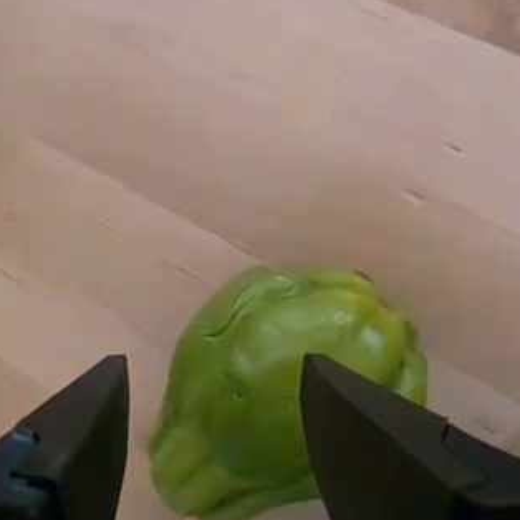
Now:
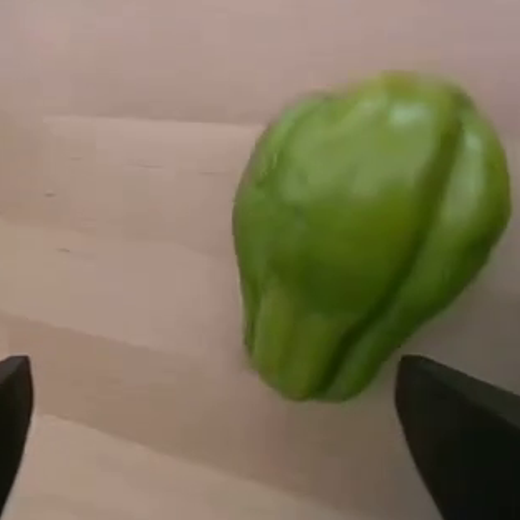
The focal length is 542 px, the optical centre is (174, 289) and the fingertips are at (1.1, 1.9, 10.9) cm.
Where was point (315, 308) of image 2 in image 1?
[222, 463]
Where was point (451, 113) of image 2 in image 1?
[398, 356]
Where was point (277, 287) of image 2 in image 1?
[197, 429]
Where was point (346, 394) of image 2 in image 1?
out of view
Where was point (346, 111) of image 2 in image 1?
[319, 313]
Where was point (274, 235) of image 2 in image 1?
[211, 388]
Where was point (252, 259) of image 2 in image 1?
[184, 387]
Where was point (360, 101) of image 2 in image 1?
[332, 309]
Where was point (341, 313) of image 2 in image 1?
[243, 478]
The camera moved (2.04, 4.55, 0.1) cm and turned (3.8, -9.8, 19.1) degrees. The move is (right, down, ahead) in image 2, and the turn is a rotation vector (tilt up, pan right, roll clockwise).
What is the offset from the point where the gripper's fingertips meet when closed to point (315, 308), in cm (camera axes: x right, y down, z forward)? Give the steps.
Same point in image 1: (222, 463)
Lens distortion: small
Corrected for the turn = (222, 463) rotated by (-3.8, 9.8, -19.1) degrees = (383, 468)
Shift in y = 468 - 308 = 160 px
Pixels from centre = 468 - 289 = 179 px
Depth = (focal length · move down - pixels from centre · move ahead) / shift = (542 · 4.55 - 179 · 0.1) / 160 = (2466.1 - 17.9) / 160 = 2448.2 / 160 = 15.3 cm
Right of the camera = (x - centre x) · depth / focal length = (315 - 174) · 15.3 / 542 = 4.0 cm
Down from the camera = (y - centre y) · depth / focal length = (308 - 289) · 15.3 / 542 = 0.5 cm
From the fingertips = (right, down, depth) - fingertips = (4.0, 0.5, 15.3) - (1.1, 1.9, 10.9) = (2.9, -1.4, 4.4) cm
Between the fingers? no
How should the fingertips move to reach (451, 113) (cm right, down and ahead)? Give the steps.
Same point in image 1: (398, 356)
Lens distortion: small
Corrected for the turn = (398, 356) rotated by (-3.8, 9.8, -19.1) degrees = (534, 299)
Shift in y = 299 - 113 = 186 px
Pixels from centre = 299 - 289 = 10 px
Depth = (focal length · move down - pixels from centre · move ahead) / shift = (542 · 4.55 - 10 · 0.1) / 186 = (2466.1 - 1) / 186 = 2465.1 / 186 = 13.3 cm
Right of the camera = (x - centre x) · depth / focal length = (451 - 174) · 13.3 / 542 = 6.8 cm
Down from the camera = (y - centre y) · depth / focal length = (113 - 289) · 13.3 / 542 = -4.3 cm
From the fingertips = (right, down, depth) - fingertips = (6.8, -4.3, 13.3) - (1.1, 1.9, 10.9) = (5.7, -6.2, 2.4) cm
Between the fingers? no
